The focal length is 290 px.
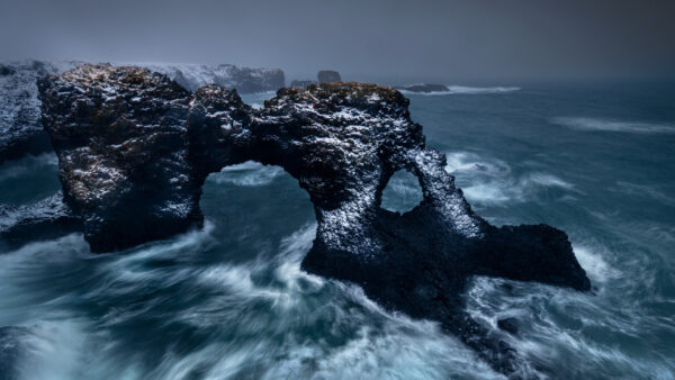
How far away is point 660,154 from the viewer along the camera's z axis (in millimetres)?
26734

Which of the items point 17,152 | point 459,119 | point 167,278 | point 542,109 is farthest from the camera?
point 542,109

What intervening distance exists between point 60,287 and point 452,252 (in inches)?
526

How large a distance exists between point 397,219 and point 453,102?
58.2 meters

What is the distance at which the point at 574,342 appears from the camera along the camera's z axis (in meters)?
8.21

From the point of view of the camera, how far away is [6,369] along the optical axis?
19.2 ft

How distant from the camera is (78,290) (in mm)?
9727

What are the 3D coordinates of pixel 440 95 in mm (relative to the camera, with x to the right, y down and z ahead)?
(26098, -24101, 72625)

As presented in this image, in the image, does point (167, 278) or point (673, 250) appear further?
point (673, 250)

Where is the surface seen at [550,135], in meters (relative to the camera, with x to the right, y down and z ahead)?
(25.49, -6.52, 34.25)

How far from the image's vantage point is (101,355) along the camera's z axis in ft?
24.7

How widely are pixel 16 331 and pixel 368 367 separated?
8.60 m

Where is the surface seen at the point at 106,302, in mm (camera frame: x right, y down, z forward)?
(-7554, 3694, 9359)

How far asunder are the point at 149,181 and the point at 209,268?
12.8 feet

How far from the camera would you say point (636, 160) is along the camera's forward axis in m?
25.8

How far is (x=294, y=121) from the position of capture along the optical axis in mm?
10320

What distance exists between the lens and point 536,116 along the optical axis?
4584 cm

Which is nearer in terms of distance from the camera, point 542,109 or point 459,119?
point 459,119

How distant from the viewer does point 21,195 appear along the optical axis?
55.7 feet

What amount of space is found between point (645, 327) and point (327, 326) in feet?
32.6

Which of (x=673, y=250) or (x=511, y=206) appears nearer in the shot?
(x=673, y=250)

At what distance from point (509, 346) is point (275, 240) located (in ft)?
30.8

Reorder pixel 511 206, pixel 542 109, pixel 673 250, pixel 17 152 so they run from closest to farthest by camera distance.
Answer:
1. pixel 673 250
2. pixel 511 206
3. pixel 17 152
4. pixel 542 109
